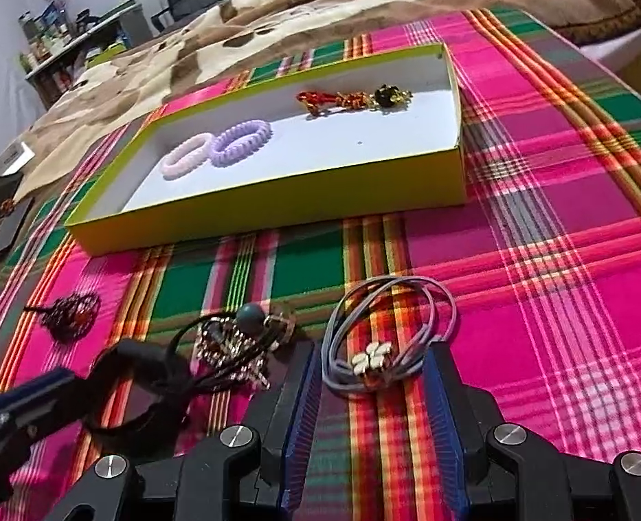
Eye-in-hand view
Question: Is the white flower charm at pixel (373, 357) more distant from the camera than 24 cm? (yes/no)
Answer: No

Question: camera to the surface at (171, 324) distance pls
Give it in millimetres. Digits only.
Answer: 214

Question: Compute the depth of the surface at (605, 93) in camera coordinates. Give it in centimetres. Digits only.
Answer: 22.4

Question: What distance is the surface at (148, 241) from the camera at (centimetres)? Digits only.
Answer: 26.8

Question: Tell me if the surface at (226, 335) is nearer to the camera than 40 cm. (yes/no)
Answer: Yes

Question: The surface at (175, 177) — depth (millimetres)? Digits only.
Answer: 331

